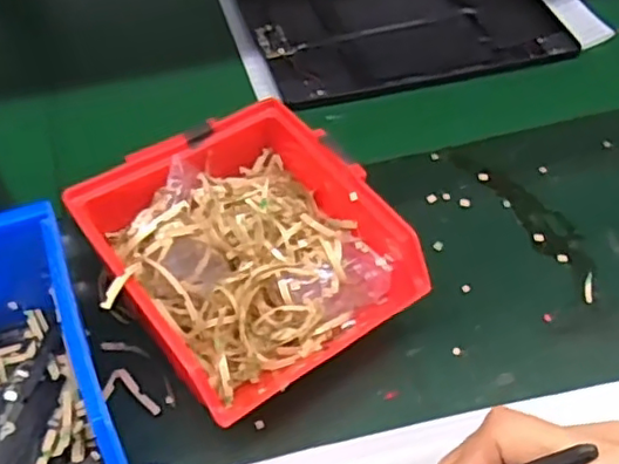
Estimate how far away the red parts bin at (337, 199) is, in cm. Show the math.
Endpoints: (175, 135), (327, 362)
True size ≈ 13.6 cm
Size in pixels = √((327 - 175)² + (362 - 135)²) = 273 px
Focal length ≈ 680 px
Distance = focal length · true size / size in pixels = 680 · 13.6 / 273 = 33.9 cm
